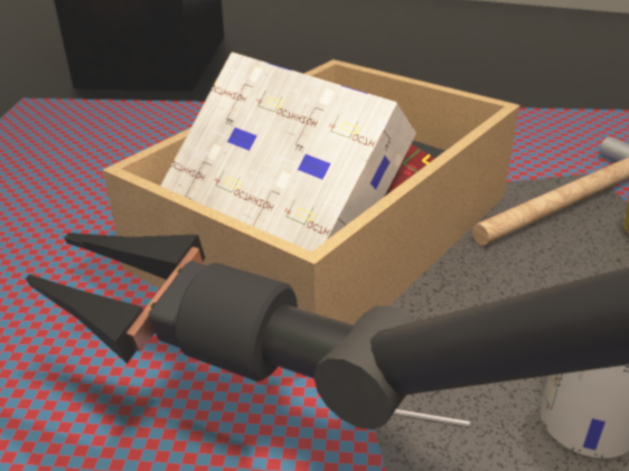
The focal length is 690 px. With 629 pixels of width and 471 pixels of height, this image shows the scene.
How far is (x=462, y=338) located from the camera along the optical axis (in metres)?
0.350

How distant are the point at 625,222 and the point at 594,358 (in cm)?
53.6

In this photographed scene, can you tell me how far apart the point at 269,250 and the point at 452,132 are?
1.219 ft

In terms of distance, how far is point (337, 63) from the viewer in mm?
906

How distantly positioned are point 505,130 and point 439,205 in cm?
14.6

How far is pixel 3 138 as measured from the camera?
1.008 metres

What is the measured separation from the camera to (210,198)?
657 millimetres

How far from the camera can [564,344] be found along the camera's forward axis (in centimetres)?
30.4

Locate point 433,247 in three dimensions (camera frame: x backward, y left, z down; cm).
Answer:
(-72.2, -12.5, 1.3)

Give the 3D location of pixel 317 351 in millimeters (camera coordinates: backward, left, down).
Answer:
(-426, -2, 73)

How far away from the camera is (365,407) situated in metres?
0.412

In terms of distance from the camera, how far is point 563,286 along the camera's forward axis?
31.6cm

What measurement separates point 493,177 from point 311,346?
44.2cm

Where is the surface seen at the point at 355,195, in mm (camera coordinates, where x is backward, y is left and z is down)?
(-607, -36, -35)

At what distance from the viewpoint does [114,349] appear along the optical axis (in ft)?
1.535

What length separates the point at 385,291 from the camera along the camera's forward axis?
66.1 cm

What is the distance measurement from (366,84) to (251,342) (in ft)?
1.763

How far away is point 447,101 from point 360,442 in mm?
448
